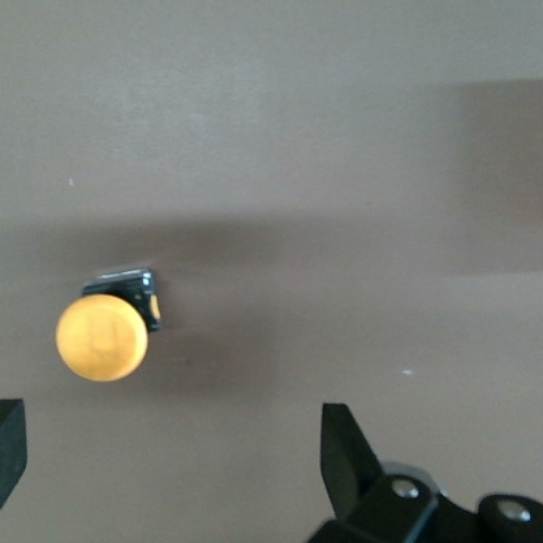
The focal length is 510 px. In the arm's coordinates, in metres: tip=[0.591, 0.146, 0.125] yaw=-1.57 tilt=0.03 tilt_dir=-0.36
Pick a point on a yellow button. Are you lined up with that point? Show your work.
Yellow button: pixel (102, 334)
Spot straight below the gripper: (188, 314)
Error right in the picture: about -0.035 m
Error up in the picture: about 0.012 m (measured parallel to the ground, though from here the point appears below the landing spot)
Picture right, in the arm's axes = (cos(yaw), sin(yaw)) = (cos(-1.57), sin(-1.57)) = (0.001, -1.000)
Picture up, in the arm's axes = (-sin(yaw), cos(yaw)) = (1.000, 0.001)
Move = error right * picture right + error up * picture up = -0.035 * (0.001, -1.000) + 0.012 * (1.000, 0.001) = (0.012, 0.035) m
Target = tip + move = (0.591, 0.146) + (0.012, 0.035) = (0.603, 0.181) m
Distance to move = sqrt(0.012^2 + 0.035^2) = 0.037 m
Lined up (within 0.02 m)? 0.037 >= 0.02, so no
